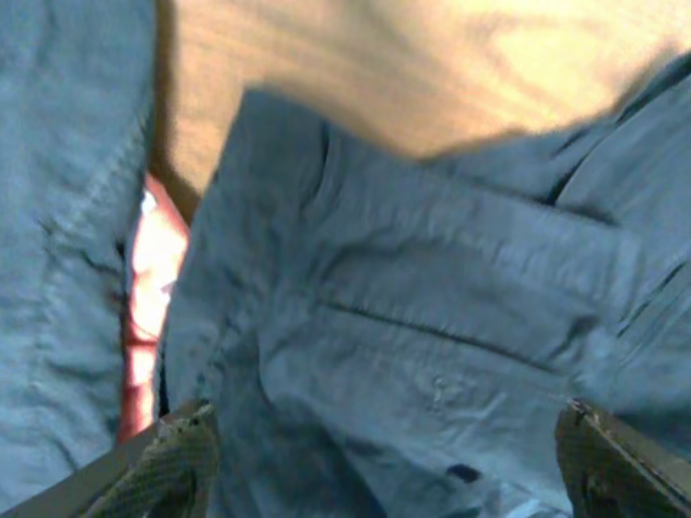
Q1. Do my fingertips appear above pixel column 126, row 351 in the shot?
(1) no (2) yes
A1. 1

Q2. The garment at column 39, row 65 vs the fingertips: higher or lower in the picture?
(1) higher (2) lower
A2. 1

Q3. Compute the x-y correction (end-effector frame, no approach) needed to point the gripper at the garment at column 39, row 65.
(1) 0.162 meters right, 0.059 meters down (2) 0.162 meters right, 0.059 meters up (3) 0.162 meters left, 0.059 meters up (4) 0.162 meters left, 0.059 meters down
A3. 3

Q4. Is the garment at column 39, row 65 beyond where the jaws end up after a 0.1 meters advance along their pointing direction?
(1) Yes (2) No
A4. 1

